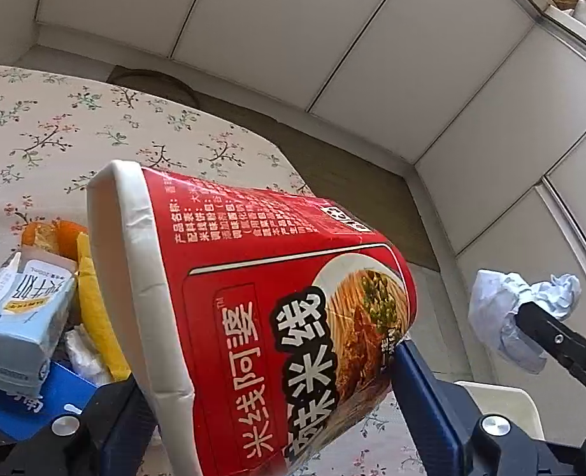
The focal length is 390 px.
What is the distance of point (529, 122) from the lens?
0.831 metres

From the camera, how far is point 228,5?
0.806 m

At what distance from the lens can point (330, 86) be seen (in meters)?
1.004

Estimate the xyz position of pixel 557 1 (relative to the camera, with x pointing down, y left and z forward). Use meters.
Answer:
(-0.700, -0.780, 0.800)

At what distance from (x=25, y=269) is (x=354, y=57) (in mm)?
934

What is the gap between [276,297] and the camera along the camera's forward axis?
0.272 feet

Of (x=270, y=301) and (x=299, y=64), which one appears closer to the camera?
(x=270, y=301)

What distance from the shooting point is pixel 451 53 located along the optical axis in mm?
928

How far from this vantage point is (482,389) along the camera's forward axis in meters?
0.423

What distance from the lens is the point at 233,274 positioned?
77 millimetres

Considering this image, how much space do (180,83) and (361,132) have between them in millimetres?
535

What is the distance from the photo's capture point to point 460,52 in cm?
92.5

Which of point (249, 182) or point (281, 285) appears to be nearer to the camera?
point (281, 285)

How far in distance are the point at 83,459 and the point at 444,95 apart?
1175mm

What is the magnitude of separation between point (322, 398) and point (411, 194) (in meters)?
1.242

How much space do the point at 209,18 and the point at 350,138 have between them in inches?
21.46

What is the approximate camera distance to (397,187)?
1232 mm

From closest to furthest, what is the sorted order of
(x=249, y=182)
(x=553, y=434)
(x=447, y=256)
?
(x=249, y=182) < (x=553, y=434) < (x=447, y=256)

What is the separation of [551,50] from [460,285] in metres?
0.687

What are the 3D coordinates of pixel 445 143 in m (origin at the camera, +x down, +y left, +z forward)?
(-0.291, -0.465, 1.114)

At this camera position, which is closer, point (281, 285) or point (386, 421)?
point (281, 285)

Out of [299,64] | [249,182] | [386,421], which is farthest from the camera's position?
[299,64]

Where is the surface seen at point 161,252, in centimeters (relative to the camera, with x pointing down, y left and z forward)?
(0.3, 2.3, 6.7)
